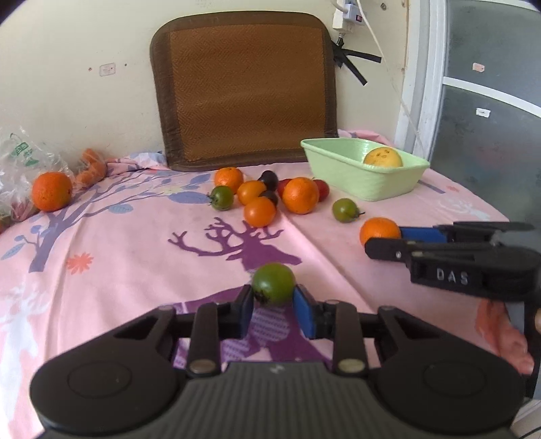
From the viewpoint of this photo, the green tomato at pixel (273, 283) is 0.148m away.
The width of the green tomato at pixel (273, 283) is 0.027m.
